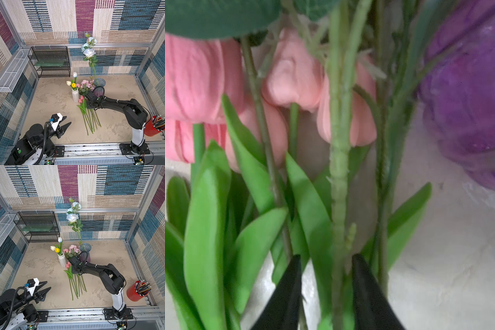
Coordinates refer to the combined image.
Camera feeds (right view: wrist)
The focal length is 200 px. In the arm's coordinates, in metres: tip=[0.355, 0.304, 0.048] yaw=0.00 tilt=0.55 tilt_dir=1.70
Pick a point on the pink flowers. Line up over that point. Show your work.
Pink flowers: at (186, 79)
Where the gripper would land: (328, 269)
Offset right in the image ≈ -0.053 m
Offset up in the image ≈ 0.076 m
Image right, in the arm's axes = (cos(yaw), sin(yaw)) = (cos(0.00), sin(0.00)) = (1.000, 0.000)
Image up, in the arm's axes = (-sin(yaw), cos(yaw)) = (0.000, 1.000)
Move = offset right × image right + offset up × image up = -0.053 × (1.000, 0.000) + 0.076 × (0.000, 1.000) = (-0.053, 0.076) m
Target = tip + move = (0.355, 0.304) + (-0.053, 0.076) = (0.302, 0.380) m
Distance to move = √((-0.053)² + 0.076²) = 0.093 m
Lined up before the move (within 0.02 m)? 0.093 ≥ 0.02, so no
